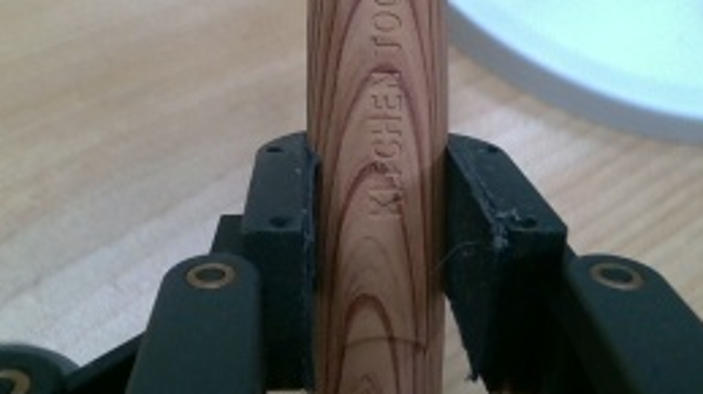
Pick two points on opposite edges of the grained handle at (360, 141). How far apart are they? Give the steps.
Actual size ≈ 2.4 cm
Endpoints: (308, 141), (446, 141)
Apparent size = 446 - 308 = 138 px
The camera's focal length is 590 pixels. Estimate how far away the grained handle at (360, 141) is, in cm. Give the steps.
Depth = focal length × actual size / apparent size = 590 × 2.4 / 138 = 10.3 cm
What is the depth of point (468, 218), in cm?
9.0
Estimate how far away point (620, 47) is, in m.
0.173
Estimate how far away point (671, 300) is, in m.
0.069
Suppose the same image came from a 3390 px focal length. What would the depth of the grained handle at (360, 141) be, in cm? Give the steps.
Depth = focal length × actual size / apparent size = 3390 × 2.4 / 138 = 59.0 cm
